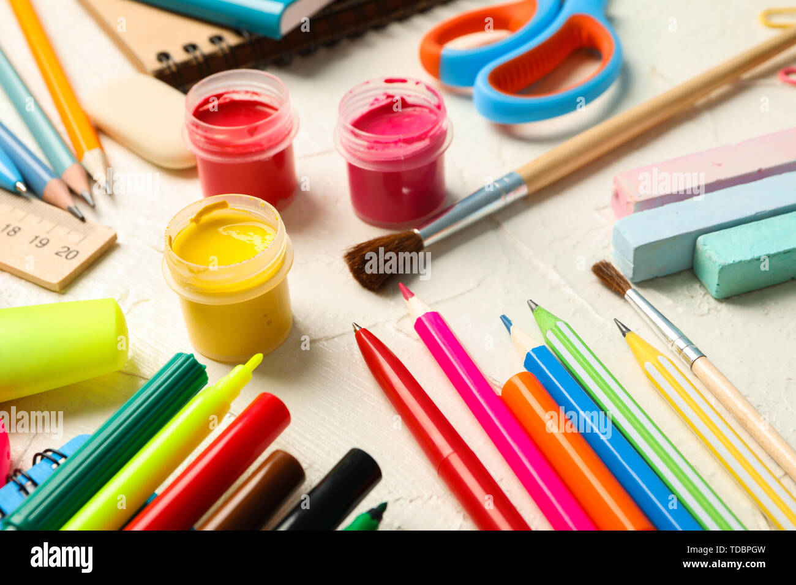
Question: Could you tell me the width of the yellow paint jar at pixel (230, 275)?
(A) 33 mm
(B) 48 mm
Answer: (A)

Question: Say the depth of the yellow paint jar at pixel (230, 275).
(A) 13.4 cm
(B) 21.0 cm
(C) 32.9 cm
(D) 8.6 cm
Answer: (C)

